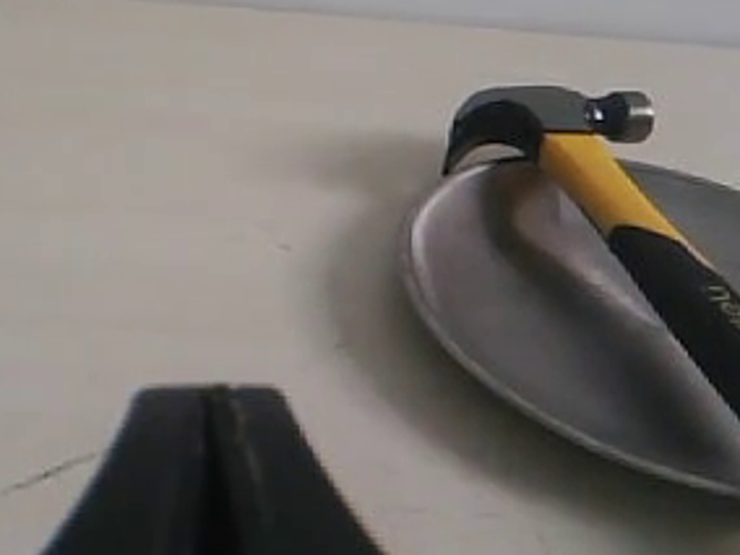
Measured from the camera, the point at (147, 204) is 51.1 cm away.
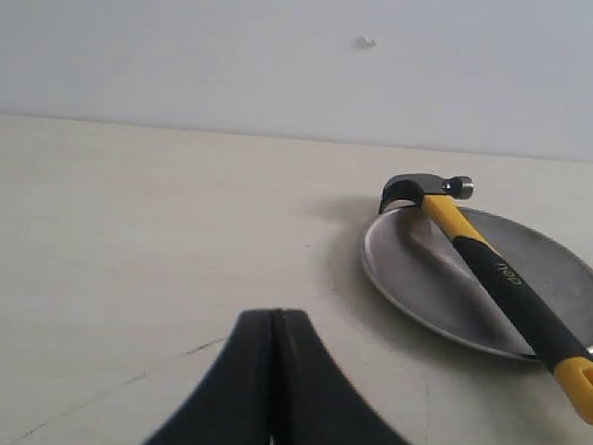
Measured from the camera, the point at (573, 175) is 70.4 cm away.
